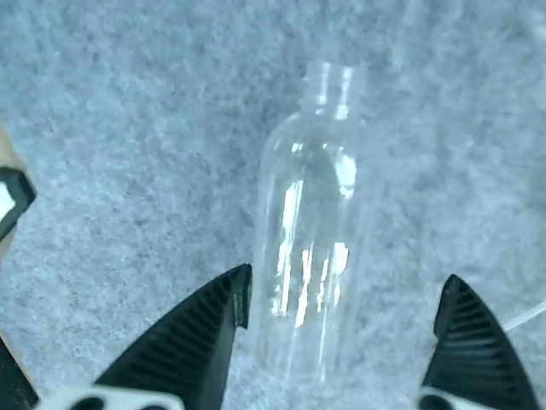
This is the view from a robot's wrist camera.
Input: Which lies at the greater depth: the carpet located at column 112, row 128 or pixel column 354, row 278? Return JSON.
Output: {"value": "pixel column 354, row 278"}
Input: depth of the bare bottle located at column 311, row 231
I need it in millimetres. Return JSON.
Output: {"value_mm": 160}
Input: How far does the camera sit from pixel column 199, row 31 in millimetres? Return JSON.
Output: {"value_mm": 132}
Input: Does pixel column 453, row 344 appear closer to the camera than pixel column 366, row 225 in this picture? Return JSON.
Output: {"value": true}
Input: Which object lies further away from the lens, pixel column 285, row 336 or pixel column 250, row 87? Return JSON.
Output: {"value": "pixel column 285, row 336"}
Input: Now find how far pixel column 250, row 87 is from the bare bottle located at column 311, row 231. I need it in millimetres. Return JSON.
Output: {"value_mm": 62}
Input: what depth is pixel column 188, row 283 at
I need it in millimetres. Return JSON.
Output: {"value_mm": 169}
